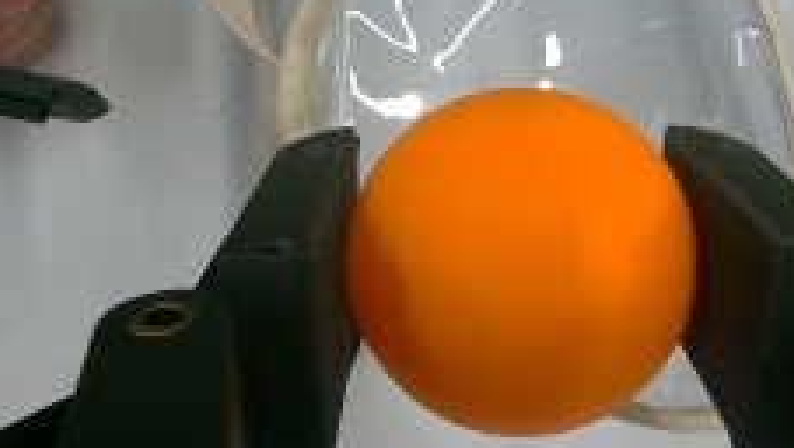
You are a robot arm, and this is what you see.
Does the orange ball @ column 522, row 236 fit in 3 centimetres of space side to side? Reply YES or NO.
NO

